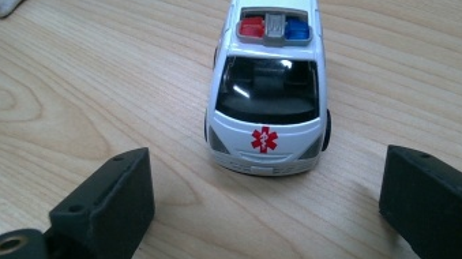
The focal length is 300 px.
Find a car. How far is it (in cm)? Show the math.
Pixel: (267, 116)
Opposite edges: (213, 78), (325, 78)
Size in pixels = 325 - 213 = 112 px
Physical size ≈ 3.4 cm
Depth = focal length * physical size / size in pixels = 300 * 3.4 / 112 = 9.1 cm
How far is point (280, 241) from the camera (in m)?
0.10
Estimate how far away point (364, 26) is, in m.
0.15
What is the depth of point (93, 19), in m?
0.15
